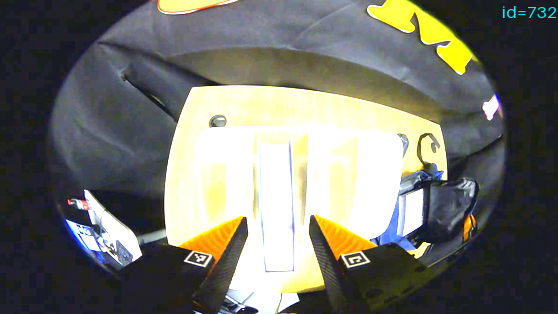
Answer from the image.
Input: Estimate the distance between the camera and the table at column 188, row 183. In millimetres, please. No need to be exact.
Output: Approx. 357 mm.
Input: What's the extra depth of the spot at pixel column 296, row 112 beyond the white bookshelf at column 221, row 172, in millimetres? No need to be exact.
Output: Approx. 120 mm.
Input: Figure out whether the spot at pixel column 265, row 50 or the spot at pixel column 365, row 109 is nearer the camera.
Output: The spot at pixel column 265, row 50.
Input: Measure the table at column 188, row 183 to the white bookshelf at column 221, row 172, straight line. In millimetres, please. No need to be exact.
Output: Approx. 146 mm.
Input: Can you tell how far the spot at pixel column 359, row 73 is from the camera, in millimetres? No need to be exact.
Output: Approx. 297 mm.
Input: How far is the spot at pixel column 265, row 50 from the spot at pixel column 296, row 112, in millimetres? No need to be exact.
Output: Approx. 216 mm.
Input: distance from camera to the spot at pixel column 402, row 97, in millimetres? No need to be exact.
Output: Approx. 337 mm.
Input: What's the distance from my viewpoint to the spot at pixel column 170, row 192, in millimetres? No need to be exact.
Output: Approx. 343 mm.
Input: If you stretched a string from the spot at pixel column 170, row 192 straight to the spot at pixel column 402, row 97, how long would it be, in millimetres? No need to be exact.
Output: Approx. 784 mm.
